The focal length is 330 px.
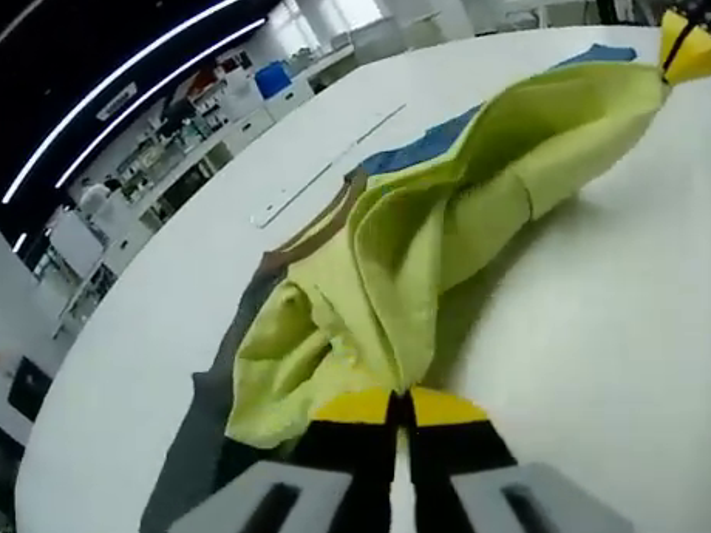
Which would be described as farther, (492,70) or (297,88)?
(297,88)

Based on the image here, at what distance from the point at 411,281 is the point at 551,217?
0.362 ft

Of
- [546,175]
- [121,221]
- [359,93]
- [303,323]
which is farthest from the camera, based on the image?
[121,221]

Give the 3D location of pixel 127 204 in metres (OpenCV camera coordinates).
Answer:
(-1.597, -0.396, 1.829)

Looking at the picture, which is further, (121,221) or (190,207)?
(121,221)

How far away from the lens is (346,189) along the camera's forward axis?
0.34 metres

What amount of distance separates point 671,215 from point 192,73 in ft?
24.15

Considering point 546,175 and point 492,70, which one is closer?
point 546,175

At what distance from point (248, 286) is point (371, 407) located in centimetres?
23.6

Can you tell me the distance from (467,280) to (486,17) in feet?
17.52

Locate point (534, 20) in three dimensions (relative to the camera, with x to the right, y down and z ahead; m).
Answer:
(1.513, -2.198, 1.961)

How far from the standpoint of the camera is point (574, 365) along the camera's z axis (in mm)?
120

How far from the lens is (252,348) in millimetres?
200

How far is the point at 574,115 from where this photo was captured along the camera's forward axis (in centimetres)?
14.6

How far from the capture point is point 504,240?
17.0 centimetres

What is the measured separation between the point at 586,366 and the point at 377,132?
0.41m

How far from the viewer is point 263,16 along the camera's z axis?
520.8cm

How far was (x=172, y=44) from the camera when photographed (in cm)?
399.0

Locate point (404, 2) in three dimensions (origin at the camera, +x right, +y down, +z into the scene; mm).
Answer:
(508, -3409, 3174)

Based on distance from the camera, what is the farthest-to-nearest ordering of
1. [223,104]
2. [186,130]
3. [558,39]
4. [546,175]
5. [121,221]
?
[186,130], [223,104], [121,221], [558,39], [546,175]

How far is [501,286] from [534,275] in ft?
0.07

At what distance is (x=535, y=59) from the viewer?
38.6cm

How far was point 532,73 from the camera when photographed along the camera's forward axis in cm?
35.2
